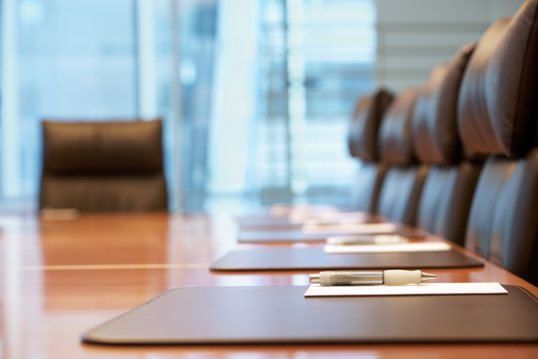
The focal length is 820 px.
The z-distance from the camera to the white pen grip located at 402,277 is 96.2 cm.
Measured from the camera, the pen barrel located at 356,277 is 96.1 cm away.
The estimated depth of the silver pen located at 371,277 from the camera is 96.3 cm.
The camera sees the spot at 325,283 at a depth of 96.5 cm.
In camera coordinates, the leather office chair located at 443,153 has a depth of 203.3 cm.
